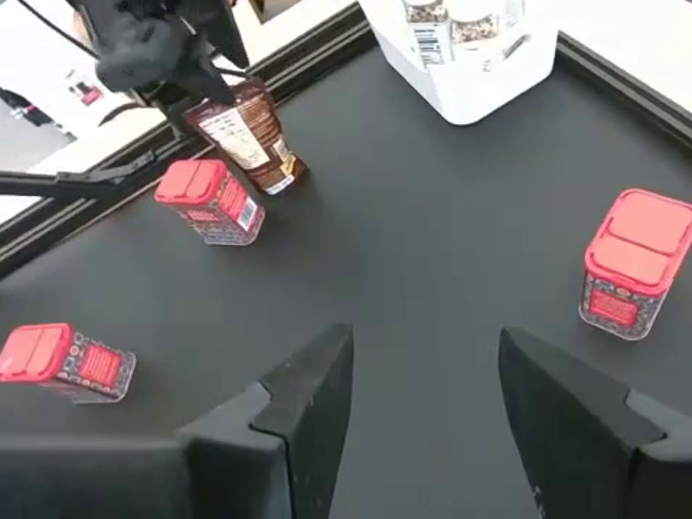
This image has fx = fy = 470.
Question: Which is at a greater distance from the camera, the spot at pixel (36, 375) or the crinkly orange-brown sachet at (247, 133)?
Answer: Probably the crinkly orange-brown sachet at (247, 133).

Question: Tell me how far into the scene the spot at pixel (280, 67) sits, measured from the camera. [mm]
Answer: The depth is 614 mm.

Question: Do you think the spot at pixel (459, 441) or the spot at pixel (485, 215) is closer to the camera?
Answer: The nearer one is the spot at pixel (459, 441).

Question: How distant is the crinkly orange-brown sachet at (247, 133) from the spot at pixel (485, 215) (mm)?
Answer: They're about 235 mm apart.

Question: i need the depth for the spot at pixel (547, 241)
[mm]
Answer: It's 371 mm away.

